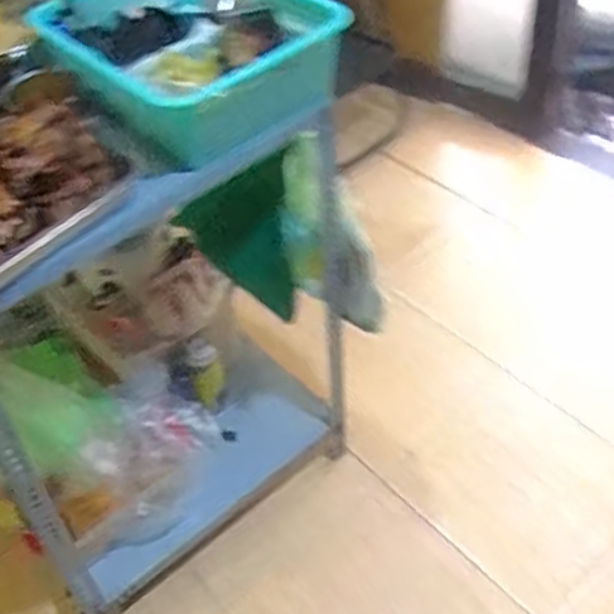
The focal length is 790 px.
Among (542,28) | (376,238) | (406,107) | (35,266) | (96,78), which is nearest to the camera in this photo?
(35,266)

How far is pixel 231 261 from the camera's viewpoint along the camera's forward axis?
59.21 inches

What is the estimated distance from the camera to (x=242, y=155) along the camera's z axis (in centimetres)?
109.5

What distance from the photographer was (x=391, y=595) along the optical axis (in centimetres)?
150.9

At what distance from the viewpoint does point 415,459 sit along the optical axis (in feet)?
5.535

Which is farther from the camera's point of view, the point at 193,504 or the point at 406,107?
the point at 406,107

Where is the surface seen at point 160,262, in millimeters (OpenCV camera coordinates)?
(-281, -85, 1514)

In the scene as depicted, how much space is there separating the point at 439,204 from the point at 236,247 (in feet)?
2.768

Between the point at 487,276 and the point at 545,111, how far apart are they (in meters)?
0.767

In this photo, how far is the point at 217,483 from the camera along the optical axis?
5.007 ft

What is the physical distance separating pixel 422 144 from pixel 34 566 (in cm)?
160.6

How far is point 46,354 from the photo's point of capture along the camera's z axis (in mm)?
1598

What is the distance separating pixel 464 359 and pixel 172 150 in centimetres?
112.0

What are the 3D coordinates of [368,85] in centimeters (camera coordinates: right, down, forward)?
(20.1, -72.2, 257.2)

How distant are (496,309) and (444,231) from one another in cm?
24.9

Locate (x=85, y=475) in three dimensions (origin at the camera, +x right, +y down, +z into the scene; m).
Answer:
(-0.317, 0.241, 1.132)

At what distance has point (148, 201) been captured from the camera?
3.158ft

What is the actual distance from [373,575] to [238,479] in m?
0.314

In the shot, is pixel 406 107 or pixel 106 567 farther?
pixel 406 107

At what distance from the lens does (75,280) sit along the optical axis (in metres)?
1.555

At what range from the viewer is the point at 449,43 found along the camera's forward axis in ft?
8.329

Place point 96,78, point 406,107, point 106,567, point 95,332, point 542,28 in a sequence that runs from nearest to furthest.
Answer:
1. point 96,78
2. point 106,567
3. point 95,332
4. point 542,28
5. point 406,107

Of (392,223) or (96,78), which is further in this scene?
(392,223)
